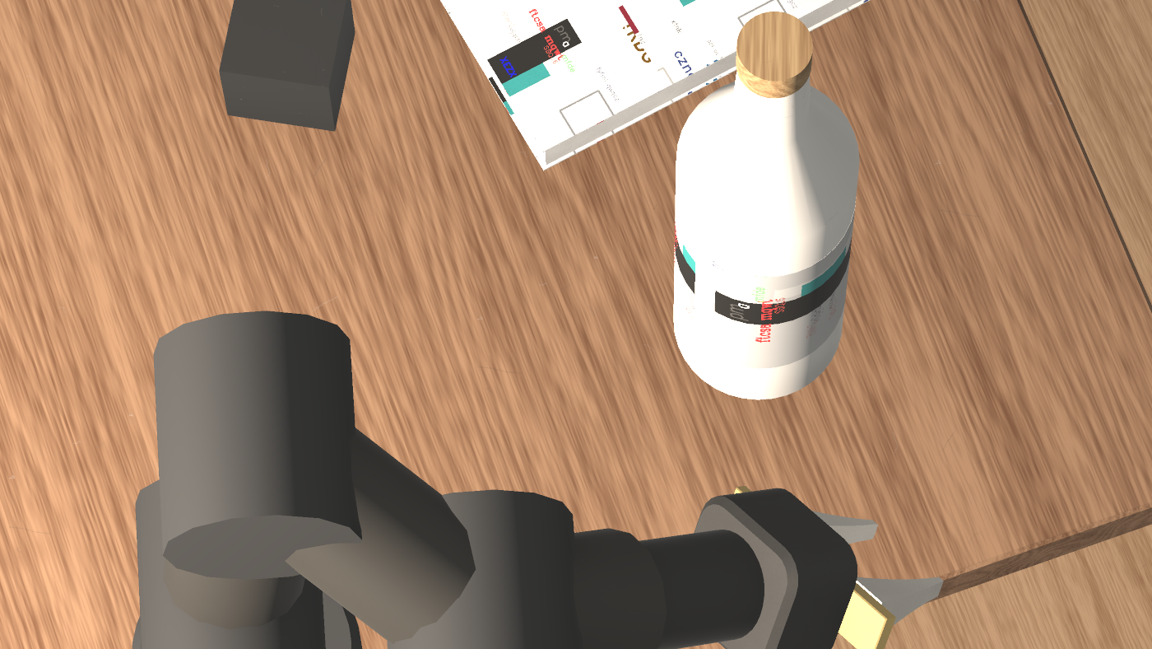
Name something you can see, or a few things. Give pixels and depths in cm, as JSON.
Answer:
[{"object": "bottle", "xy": [764, 220], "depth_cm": 204.3}]

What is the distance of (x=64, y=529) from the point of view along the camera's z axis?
2.209 meters

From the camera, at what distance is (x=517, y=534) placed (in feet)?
6.318

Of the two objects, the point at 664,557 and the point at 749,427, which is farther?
the point at 749,427

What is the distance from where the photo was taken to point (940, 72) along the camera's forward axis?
228.3 cm

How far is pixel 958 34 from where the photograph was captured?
2290 millimetres

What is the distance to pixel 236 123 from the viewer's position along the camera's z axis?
2.278 metres

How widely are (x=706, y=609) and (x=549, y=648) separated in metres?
0.103

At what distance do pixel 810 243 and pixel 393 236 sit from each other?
0.264m

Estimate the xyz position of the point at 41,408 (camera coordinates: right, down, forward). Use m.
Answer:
(-0.239, 0.037, 2.230)

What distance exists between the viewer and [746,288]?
2.102 metres

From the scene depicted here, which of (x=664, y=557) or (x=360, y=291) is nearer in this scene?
(x=664, y=557)

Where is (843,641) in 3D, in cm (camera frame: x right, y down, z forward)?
(16.7, 19.9, 312.7)

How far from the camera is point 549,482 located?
2.215m

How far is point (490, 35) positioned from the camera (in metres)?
2.268

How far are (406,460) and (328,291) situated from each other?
8.8 centimetres

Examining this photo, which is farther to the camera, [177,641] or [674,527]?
[674,527]

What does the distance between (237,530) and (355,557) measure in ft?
0.168
